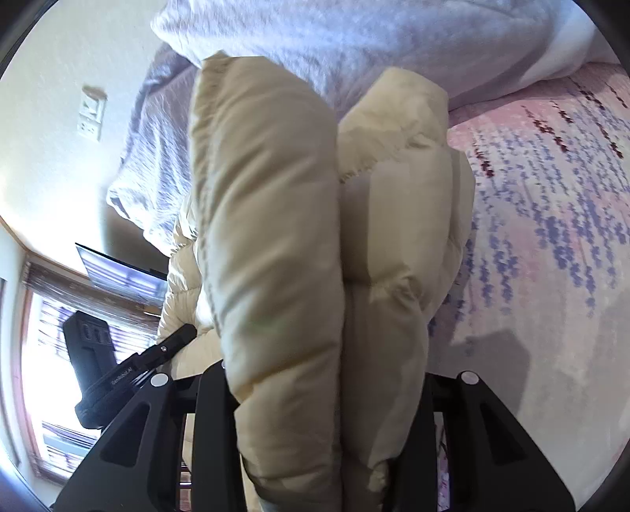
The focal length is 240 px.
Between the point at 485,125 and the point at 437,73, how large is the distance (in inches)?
3.37

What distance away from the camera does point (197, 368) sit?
0.463 feet

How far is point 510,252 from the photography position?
112 millimetres

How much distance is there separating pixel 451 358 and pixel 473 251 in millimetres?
68

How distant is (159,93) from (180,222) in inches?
9.97

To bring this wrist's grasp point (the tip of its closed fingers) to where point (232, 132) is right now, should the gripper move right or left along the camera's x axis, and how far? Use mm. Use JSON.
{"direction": "left", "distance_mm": 22}

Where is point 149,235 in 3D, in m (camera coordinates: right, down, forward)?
(-0.491, -0.063, 0.598)

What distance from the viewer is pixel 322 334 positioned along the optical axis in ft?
0.173

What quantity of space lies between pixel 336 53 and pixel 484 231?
21.9 centimetres

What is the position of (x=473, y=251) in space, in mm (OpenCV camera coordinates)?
(101, -3, 131)

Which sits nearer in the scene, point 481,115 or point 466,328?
point 466,328

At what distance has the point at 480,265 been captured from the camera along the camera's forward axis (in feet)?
0.408

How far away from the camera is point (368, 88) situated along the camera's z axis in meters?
0.214

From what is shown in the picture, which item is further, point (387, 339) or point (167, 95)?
point (167, 95)

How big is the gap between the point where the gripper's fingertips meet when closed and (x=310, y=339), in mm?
80

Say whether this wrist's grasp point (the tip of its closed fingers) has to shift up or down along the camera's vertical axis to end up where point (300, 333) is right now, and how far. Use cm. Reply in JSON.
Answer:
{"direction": "up", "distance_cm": 2.0}

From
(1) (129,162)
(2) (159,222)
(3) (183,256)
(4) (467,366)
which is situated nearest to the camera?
(4) (467,366)

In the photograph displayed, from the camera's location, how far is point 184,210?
0.778ft

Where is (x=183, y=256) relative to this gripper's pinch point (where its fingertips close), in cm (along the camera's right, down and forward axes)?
(-12.8, -3.6, 8.2)

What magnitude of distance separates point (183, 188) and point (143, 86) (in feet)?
0.731

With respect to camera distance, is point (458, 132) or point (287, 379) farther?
point (458, 132)

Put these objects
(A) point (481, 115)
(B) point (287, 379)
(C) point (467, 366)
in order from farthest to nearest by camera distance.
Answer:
1. (A) point (481, 115)
2. (C) point (467, 366)
3. (B) point (287, 379)

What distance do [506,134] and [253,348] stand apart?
0.715ft

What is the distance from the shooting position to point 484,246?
12.6 cm

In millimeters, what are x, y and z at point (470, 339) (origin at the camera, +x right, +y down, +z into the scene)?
(89, 47, 111)

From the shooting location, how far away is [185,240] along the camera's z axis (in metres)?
0.223

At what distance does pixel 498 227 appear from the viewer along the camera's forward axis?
0.401ft
